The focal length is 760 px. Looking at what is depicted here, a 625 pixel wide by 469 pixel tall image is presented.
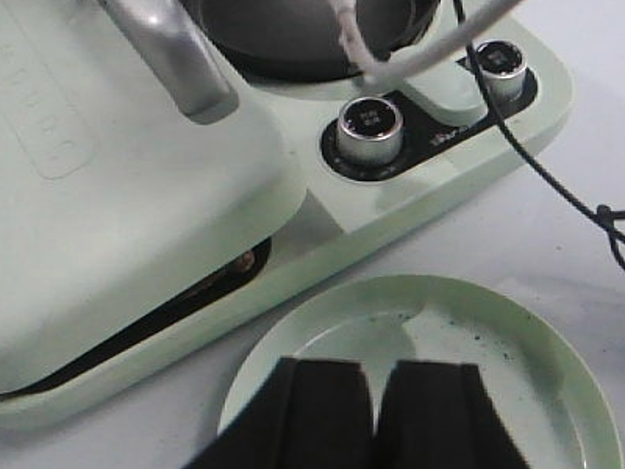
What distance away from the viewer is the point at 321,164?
0.396 m

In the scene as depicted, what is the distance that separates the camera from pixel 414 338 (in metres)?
0.396

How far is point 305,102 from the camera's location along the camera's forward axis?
42.3 centimetres

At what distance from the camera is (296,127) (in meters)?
0.412

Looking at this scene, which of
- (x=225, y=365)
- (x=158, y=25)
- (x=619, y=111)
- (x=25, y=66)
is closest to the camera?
(x=158, y=25)

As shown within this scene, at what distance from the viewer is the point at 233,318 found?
36.7 cm

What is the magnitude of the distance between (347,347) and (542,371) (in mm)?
100

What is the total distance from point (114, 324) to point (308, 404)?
0.234m

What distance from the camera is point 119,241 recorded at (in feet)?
1.013

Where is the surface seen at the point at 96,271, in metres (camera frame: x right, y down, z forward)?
(-0.083, 0.014, 0.305)

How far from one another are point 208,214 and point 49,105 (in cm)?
9.6

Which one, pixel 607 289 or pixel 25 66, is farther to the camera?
pixel 607 289

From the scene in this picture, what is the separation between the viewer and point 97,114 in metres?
0.344

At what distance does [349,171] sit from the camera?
15.33 inches

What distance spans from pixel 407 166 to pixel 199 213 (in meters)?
0.124

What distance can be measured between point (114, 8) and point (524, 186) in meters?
0.255

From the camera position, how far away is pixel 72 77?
0.358m

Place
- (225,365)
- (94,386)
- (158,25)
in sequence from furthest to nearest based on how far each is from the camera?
(225,365)
(94,386)
(158,25)

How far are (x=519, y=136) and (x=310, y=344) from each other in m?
0.157

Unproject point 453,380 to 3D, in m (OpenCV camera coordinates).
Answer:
(0.020, 0.020, 0.105)

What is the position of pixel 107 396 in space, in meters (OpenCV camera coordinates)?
(-0.092, 0.073, 0.354)

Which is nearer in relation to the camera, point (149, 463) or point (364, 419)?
point (364, 419)

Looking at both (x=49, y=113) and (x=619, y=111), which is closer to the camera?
(x=49, y=113)
